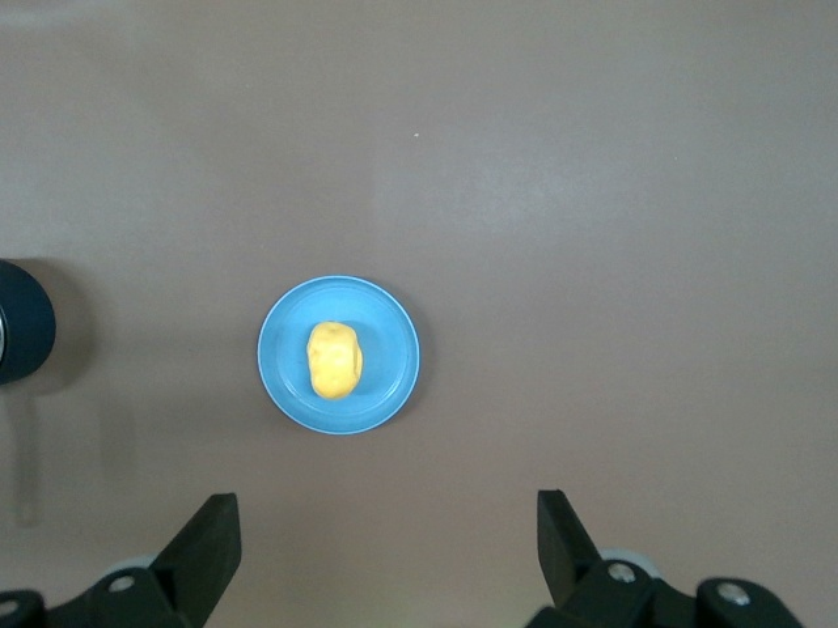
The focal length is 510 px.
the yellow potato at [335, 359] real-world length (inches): 3.5
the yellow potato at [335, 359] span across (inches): 2.4
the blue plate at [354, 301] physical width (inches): 7.8
